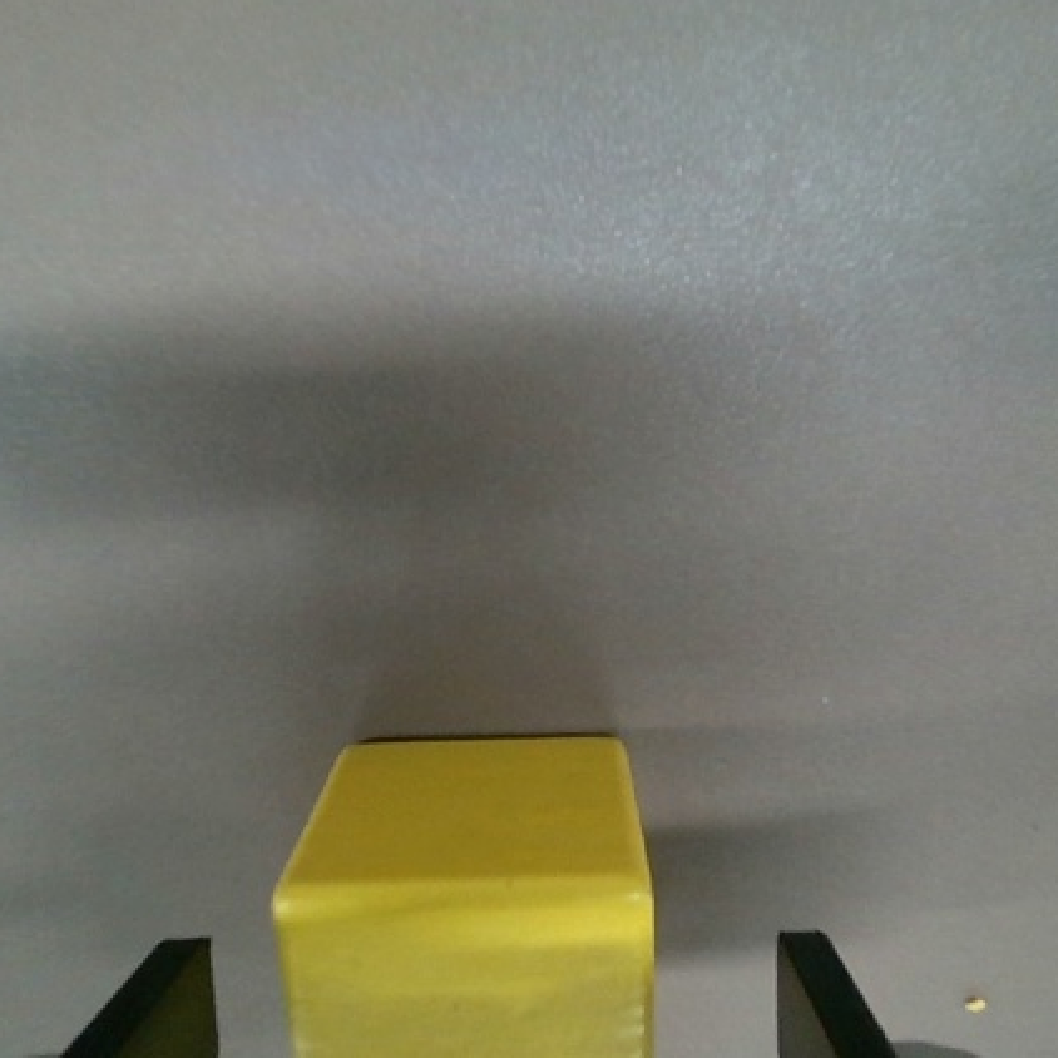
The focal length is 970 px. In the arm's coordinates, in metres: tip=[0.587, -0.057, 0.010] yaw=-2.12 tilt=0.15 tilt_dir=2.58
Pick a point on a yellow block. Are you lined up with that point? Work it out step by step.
Yellow block: pixel (462, 896)
Where the gripper would land: (496, 953)
Error right in the image ≈ -0.002 m
Error up in the image ≈ 0.029 m
Image right, in the arm's axes = (cos(yaw), sin(yaw)) = (cos(-2.12), sin(-2.12)) = (-0.522, -0.853)
Image up, in the arm's axes = (-sin(yaw), cos(yaw)) = (0.853, -0.522)
Move = error right · image right + error up · image up = -0.002 · (-0.522, -0.853) + 0.029 · (0.853, -0.522) = (0.026, -0.013) m
Target = tip + move = (0.587, -0.057) + (0.026, -0.013) = (0.613, -0.070) m
Distance to move = √(0.026² + (-0.013)²) = 0.029 m
Lined up (within 0.02 m)? 0.029 ≥ 0.02, so no
